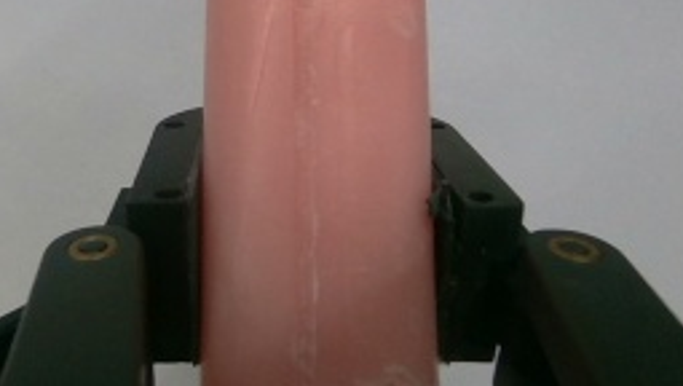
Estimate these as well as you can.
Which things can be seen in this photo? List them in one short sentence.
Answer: A smooth pink cylindrical object and the two dark jaws of a gripper are in view against a plain grey background.
How far does the point at pixel x=312, y=183 lie from the point of view of this shot?
Answer: Around 2.8 in.
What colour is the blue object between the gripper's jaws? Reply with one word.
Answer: Pink
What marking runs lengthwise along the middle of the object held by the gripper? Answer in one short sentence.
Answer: A faint, pale seam-like line runs along it.
